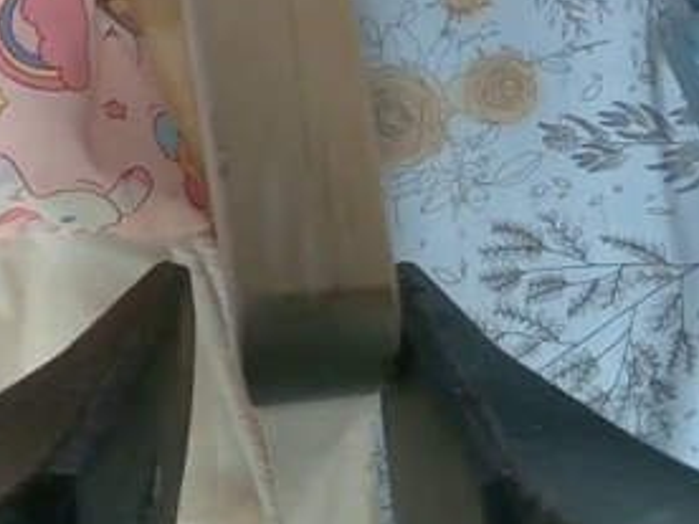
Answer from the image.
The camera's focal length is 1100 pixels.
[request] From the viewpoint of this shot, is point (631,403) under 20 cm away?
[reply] No.
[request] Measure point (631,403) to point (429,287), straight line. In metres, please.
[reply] Approx. 0.297 m.
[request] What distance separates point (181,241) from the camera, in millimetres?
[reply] Approx. 299 mm.
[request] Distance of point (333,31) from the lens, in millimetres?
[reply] Approx. 109 mm.
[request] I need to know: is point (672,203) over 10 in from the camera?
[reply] Yes.
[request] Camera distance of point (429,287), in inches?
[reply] Approx. 5.2 in.
